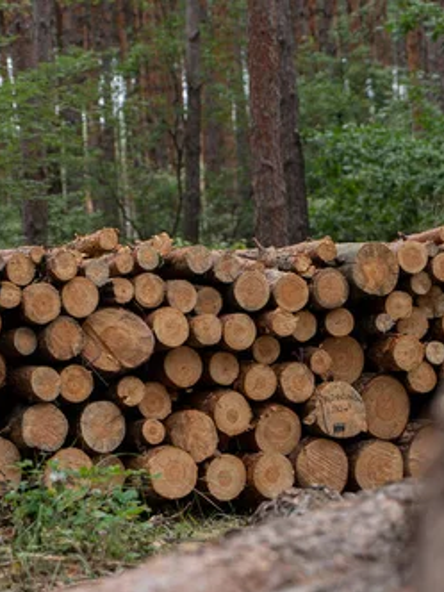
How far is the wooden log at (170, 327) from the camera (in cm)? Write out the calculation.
Opposite edges: (148, 324), (189, 324)
Actual size: about 24.7 cm
Size in the image = 189 - 148 = 41 px
Focal length: about 1160 px
Depth = focal length * actual size / size in the image = 1160 * 24.7 / 41 = 698.8 cm
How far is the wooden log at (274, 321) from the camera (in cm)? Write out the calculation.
Opposite edges: (257, 322), (297, 322)
Actual size: about 25.4 cm
Size in the image = 297 - 257 = 40 px
Depth = focal length * actual size / size in the image = 1160 * 25.4 / 40 = 736.6 cm
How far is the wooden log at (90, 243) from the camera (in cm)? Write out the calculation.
Opposite edges: (67, 246), (117, 230)
Actual size: about 33.7 cm
Size in the image = sqrt((117 - 67)^2 + (246 - 230)^2) = 52 px
Depth = focal length * actual size / size in the image = 1160 * 33.7 / 52 = 751.8 cm
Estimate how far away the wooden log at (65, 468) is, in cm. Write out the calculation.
Opposite edges: (44, 483), (90, 457)
Actual size: about 28.0 cm
Size in the image = sqrt((90 - 44)^2 + (483 - 457)^2) = 53 px
Depth = focal length * actual size / size in the image = 1160 * 28.0 / 53 = 612.8 cm
